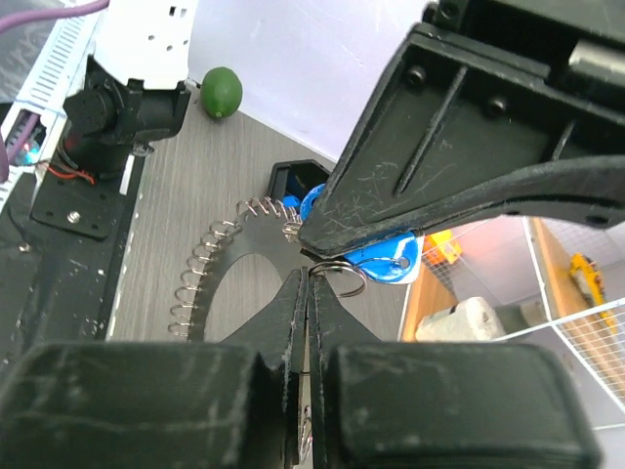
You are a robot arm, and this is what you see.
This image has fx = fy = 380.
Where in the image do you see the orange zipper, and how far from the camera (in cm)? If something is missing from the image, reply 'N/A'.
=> N/A
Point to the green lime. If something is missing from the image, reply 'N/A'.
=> column 223, row 92
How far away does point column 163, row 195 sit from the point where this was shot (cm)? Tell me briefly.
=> Relative to the camera, point column 163, row 195 sits at a depth of 47.4 centimetres.
